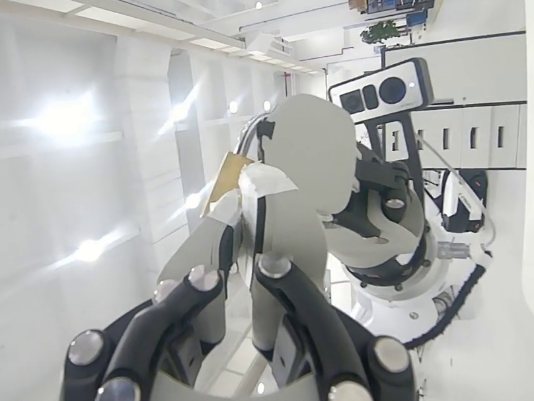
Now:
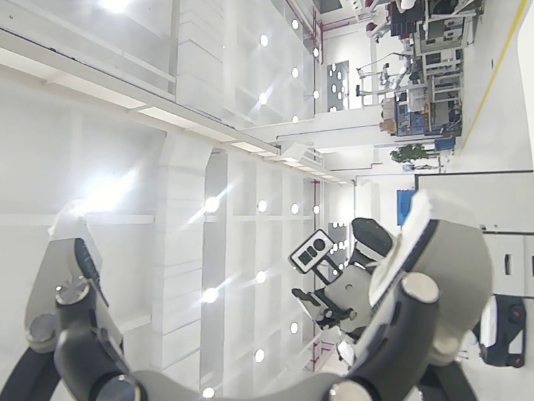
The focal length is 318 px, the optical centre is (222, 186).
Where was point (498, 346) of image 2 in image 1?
[459, 215]
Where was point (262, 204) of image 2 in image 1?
[233, 105]
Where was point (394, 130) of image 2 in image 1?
[364, 7]
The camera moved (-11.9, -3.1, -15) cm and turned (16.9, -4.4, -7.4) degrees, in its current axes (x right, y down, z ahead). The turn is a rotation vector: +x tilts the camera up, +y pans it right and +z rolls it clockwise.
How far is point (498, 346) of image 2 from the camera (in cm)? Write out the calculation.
Match in image 1: (459, 215)
Lens distortion: too large to triangulate
Estimated depth ≈ 204.4 cm
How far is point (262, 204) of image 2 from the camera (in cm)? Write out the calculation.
Match in image 1: (233, 105)
Lens distortion: small
With the camera's turn undone = (233, 105) rotated by (-16.9, 4.4, 7.4) degrees = (261, 204)
Shift in x = 261 - 262 = -1 px, too small to triangulate
Estimated depth ≈ 528.9 cm
